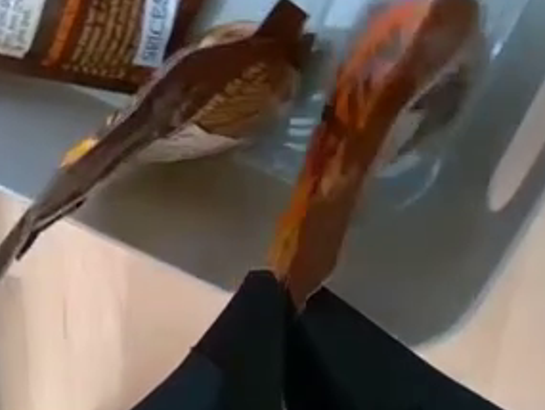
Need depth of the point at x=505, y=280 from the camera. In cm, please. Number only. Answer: 21.6
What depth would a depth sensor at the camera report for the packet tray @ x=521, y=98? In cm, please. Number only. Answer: 19.4
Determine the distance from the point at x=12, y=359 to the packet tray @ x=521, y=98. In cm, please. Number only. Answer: 22.5
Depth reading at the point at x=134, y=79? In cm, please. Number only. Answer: 19.9
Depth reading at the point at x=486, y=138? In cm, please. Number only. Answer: 19.7
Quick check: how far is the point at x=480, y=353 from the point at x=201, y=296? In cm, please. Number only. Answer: 10.2
